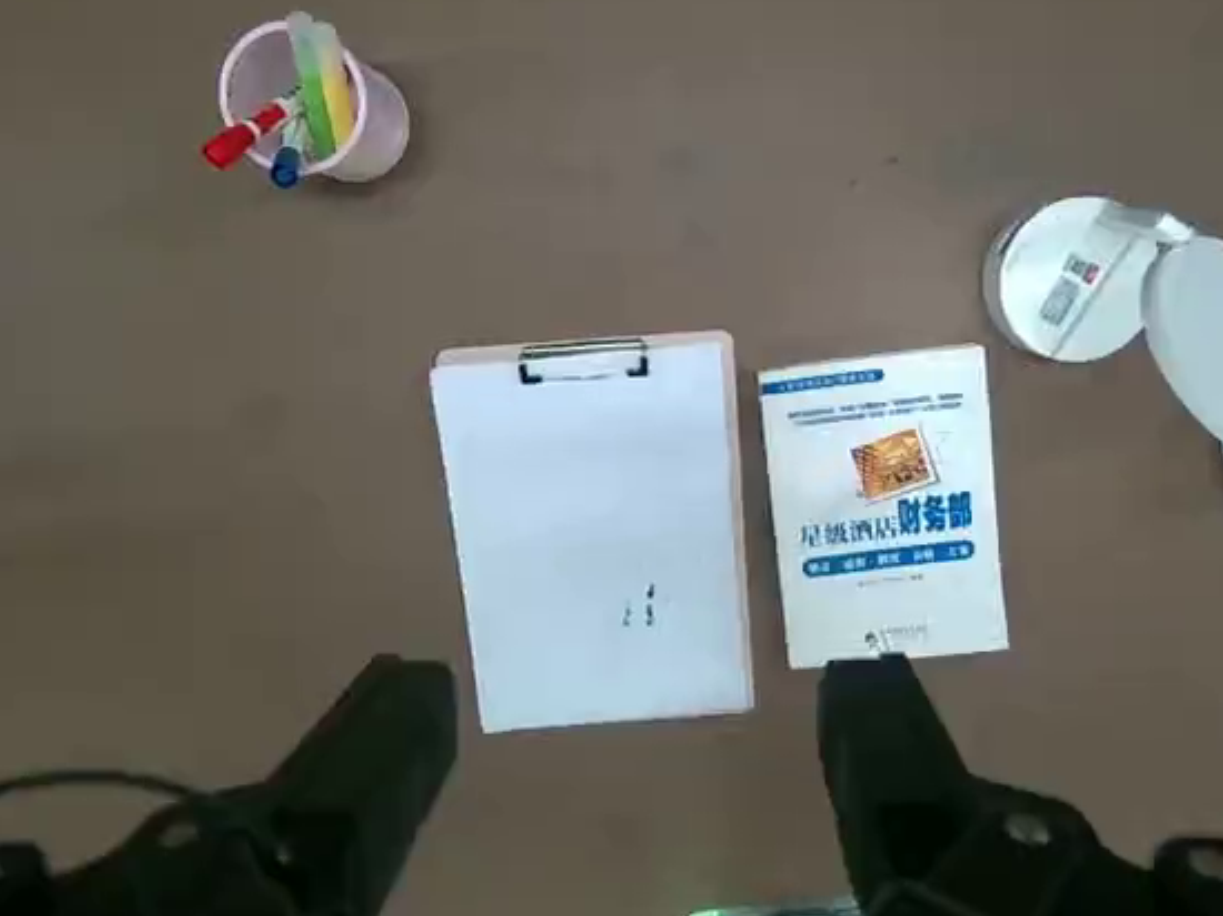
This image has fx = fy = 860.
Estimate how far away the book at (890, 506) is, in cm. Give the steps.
Actual span ≈ 16.9 cm
Edges: (773, 518), (994, 496)
Apparent span = √((994 - 773)² + (518 - 496)²) = 222 px
Distance from the camera = focal length · actual span / apparent span = 860 · 16.9 / 222 = 65.5 cm
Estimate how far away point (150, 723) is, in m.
0.688
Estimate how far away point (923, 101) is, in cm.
61.9
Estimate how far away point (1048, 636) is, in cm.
68.8
